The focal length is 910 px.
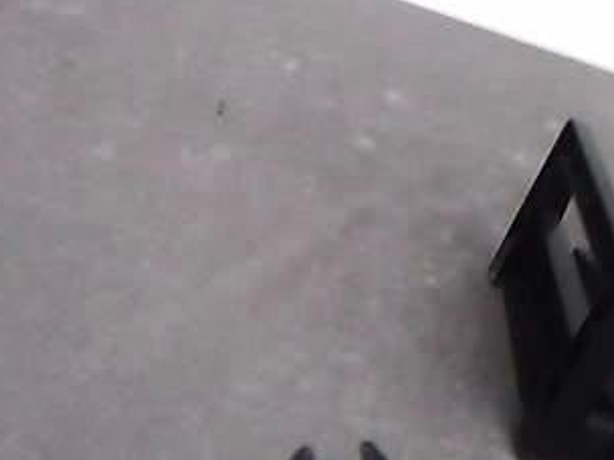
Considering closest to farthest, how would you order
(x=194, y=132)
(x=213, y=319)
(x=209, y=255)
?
(x=213, y=319), (x=209, y=255), (x=194, y=132)

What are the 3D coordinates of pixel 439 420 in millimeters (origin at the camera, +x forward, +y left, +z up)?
(317, -46, -67)

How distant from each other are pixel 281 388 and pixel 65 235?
101 mm

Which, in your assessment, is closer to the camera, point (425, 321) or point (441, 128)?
point (425, 321)

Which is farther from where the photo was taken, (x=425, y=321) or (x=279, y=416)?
(x=425, y=321)

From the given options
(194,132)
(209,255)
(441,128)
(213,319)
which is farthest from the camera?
(441,128)

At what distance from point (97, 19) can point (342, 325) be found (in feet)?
0.849

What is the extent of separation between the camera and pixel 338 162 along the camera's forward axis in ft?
1.500

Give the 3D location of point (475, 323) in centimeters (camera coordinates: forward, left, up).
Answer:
(37.6, -7.0, -3.9)

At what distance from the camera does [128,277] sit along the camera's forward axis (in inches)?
13.03

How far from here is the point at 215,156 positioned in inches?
16.71

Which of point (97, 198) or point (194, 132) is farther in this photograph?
point (194, 132)

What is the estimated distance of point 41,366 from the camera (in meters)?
0.282

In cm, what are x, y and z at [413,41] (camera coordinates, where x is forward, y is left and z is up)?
(64.8, -7.5, 13.3)

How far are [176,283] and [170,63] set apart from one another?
0.193 m

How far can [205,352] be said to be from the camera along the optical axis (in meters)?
0.310

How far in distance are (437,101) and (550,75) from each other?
0.512 ft

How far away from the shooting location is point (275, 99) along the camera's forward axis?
0.498m

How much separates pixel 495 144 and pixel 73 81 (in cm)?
24.4

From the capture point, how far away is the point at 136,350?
0.987 ft

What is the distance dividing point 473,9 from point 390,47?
135mm

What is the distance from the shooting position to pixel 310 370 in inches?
12.54

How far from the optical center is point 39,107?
412 mm
